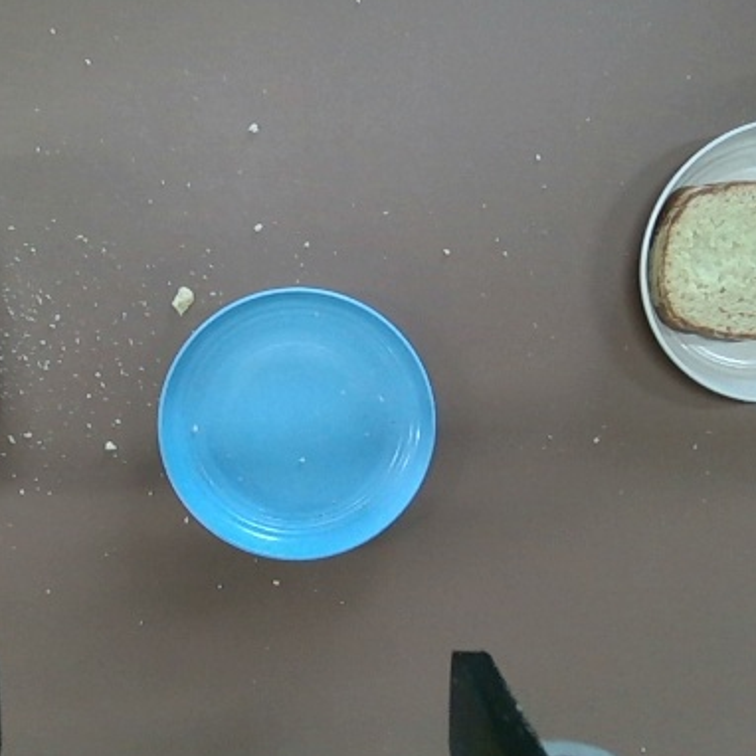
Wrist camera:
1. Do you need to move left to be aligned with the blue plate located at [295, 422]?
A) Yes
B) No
B
